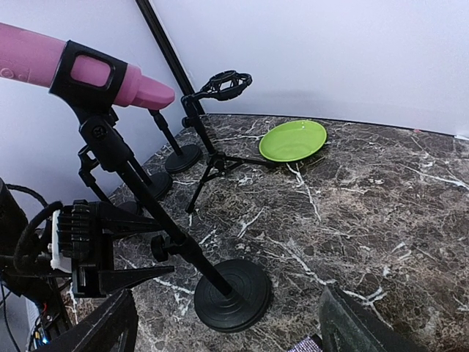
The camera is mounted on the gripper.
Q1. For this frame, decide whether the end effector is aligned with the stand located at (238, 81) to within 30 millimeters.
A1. No.

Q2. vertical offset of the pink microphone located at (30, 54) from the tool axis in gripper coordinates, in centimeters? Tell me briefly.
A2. Shift 10.8 centimeters up.

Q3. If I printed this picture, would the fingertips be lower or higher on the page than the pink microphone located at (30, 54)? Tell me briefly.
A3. In the picture, the fingertips appear lower than the pink microphone located at (30, 54).

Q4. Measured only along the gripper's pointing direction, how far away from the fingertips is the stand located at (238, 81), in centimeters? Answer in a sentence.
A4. Along the tool axis, the stand located at (238, 81) sits beyond the tool tip by 42.7 centimeters.

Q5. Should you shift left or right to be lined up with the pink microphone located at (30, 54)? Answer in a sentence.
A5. Relative to the end effector, the pink microphone located at (30, 54) falls on the left.

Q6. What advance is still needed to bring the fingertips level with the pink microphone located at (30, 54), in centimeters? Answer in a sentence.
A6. Measured along the approach axis, the fingertips are short of the pink microphone located at (30, 54) by 7.0 centimeters.

